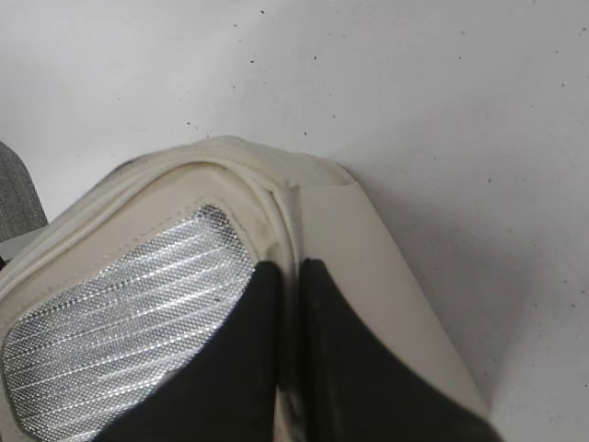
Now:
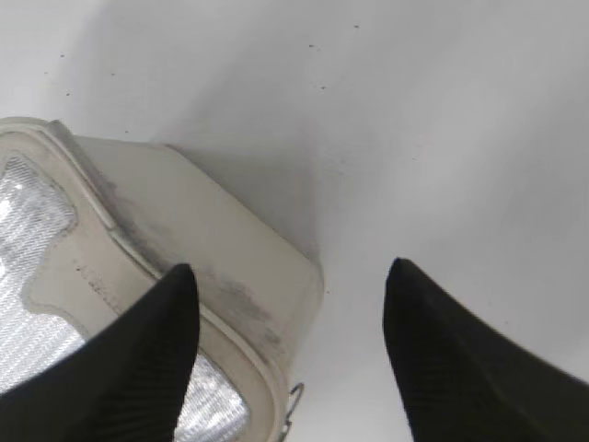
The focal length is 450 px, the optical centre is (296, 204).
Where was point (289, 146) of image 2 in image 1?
[505, 234]
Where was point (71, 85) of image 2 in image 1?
[250, 54]
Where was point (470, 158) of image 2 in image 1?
out of view
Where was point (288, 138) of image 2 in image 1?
[509, 223]
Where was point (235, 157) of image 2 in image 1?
[422, 218]
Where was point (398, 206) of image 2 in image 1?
out of view
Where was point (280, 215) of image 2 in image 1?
[454, 314]
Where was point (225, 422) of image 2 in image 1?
out of view
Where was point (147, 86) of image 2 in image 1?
[343, 88]
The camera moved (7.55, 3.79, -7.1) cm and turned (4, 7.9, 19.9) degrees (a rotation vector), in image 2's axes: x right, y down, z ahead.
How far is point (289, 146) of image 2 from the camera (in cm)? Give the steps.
In image 1: (505, 234)
Lens distortion: small
Without the rotation = (505, 234) rotated by (-4, -7.9, -19.9) degrees = (438, 204)
Parallax in x = 438 - 289 = 149 px
Pixels from centre = 438 - 296 = 142 px
Depth = (focal length · move right - pixels from centre · move ahead) / parallax = (450 · 7.55 - 142 · (-7.1)) / 149 = (3397.5 - (-1008.2)) / 149 = 4405.7 / 149 = 29.6 cm
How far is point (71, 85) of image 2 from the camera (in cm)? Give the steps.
In image 1: (250, 54)
Lens distortion: small
Without the rotation = (250, 54) rotated by (-4, -7.9, -19.9) degrees = (145, 119)
Parallax in x = 145 - 71 = 74 px
Pixels from centre = 145 - 296 = -151 px
Depth = (focal length · move right - pixels from centre · move ahead) / parallax = (450 · 7.55 - (-151) · (-7.1)) / 74 = (3397.5 - 1072.1) / 74 = 2325.4 / 74 = 31.4 cm
